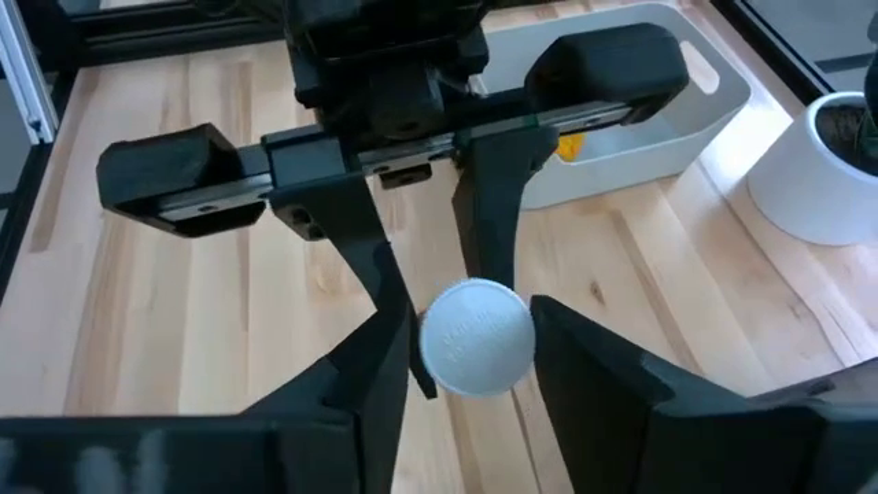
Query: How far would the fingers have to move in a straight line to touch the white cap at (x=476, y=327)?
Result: 0.8 centimetres
